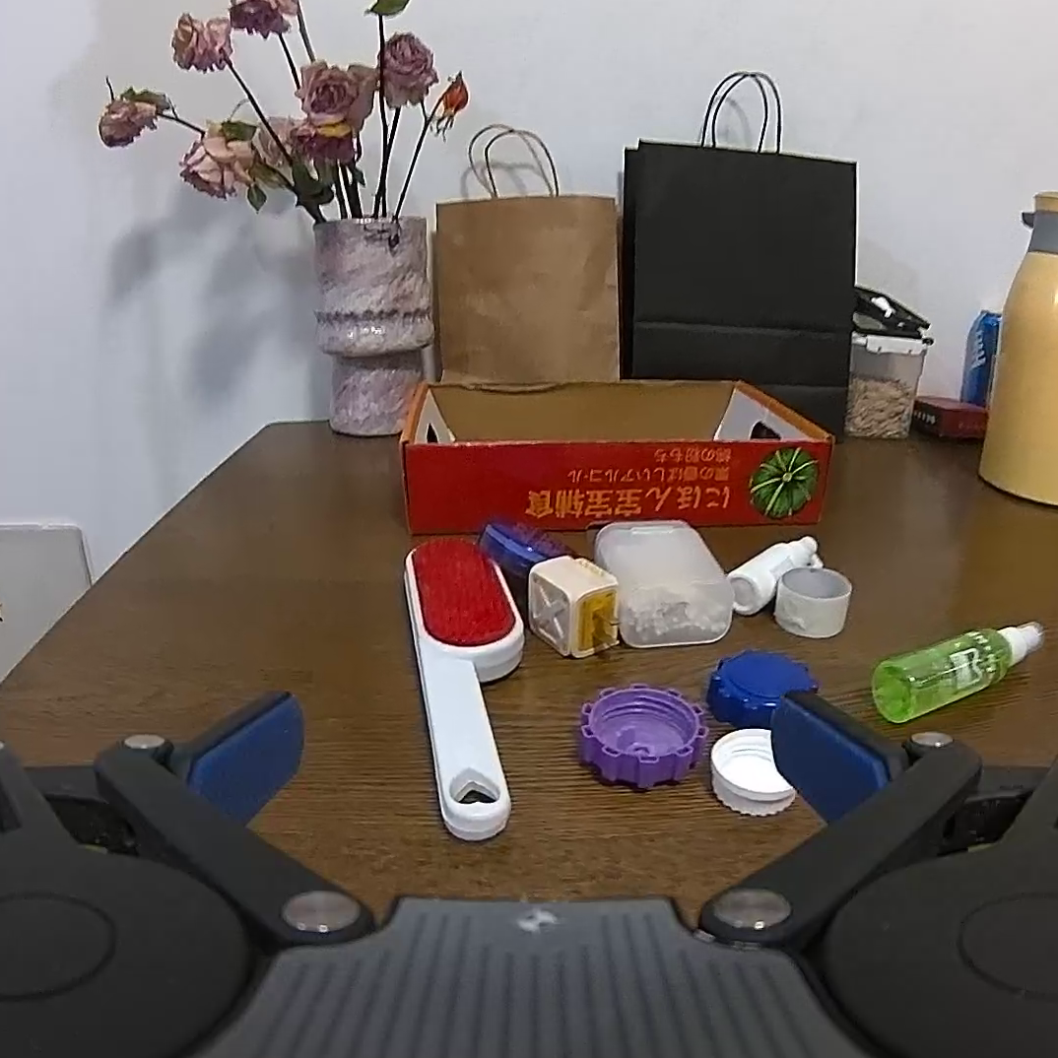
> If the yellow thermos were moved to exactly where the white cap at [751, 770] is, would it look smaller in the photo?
no
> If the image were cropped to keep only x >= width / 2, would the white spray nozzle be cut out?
no
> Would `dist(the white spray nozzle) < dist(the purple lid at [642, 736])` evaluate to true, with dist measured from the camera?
no
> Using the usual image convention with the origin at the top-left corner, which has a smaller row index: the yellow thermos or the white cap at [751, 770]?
the yellow thermos
